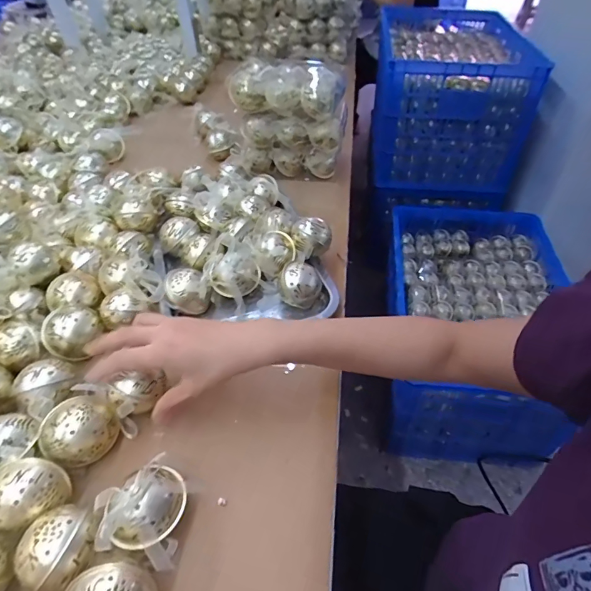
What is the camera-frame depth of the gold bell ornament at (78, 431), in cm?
36.3
